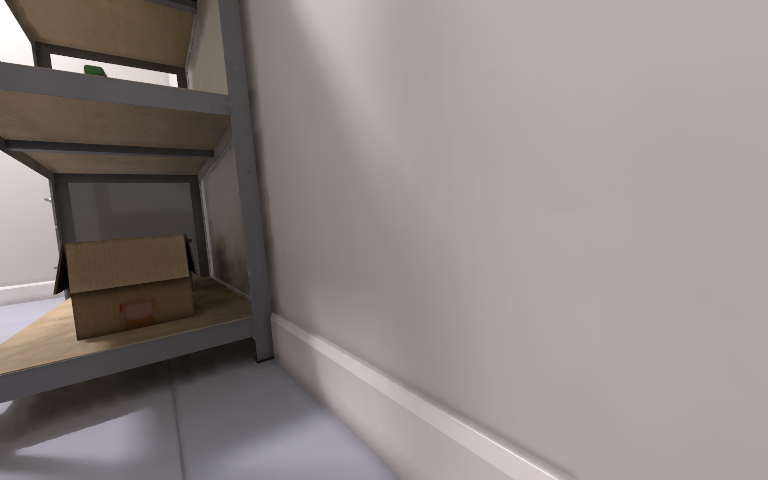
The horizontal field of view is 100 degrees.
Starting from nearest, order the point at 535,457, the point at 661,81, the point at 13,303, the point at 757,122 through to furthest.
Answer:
the point at 757,122 → the point at 661,81 → the point at 535,457 → the point at 13,303

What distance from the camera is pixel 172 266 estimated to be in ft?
2.180

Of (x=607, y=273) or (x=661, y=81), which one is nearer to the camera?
(x=661, y=81)

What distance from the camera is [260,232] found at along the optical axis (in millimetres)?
671

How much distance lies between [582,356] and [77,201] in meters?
1.688

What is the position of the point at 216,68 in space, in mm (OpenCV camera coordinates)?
(-481, -492, 926)

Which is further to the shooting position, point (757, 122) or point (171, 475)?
point (171, 475)

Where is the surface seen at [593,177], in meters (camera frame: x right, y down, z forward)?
(0.114, -0.034, 0.176)

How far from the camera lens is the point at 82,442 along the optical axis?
451 millimetres

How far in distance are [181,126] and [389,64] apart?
687mm

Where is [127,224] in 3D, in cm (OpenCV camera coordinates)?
(-106.0, -6.4, 133.3)

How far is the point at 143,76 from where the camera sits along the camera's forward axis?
6.842 ft

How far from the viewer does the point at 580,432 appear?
196 mm

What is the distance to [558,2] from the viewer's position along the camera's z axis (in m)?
0.181

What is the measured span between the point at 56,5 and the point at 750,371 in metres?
1.574

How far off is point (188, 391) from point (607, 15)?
2.384 ft

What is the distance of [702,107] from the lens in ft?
0.457

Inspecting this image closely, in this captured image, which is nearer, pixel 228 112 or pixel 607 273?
pixel 607 273

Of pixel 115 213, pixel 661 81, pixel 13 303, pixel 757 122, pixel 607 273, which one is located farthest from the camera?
pixel 13 303

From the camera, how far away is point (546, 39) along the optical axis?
189mm

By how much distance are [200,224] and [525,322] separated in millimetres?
1478

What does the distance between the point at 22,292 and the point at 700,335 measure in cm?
267.3

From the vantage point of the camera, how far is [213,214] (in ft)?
4.054
